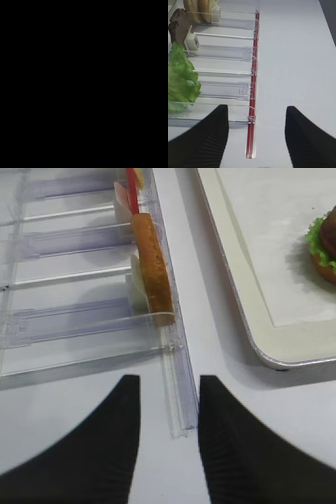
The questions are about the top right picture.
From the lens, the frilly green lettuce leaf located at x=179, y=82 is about 10.7 in away.
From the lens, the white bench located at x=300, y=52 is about 16.1 in away.
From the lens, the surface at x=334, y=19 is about 23.0 in away.
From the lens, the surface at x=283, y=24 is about 18.4 in away.
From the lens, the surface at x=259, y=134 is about 11.4 in away.
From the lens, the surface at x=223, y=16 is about 18.7 in away.
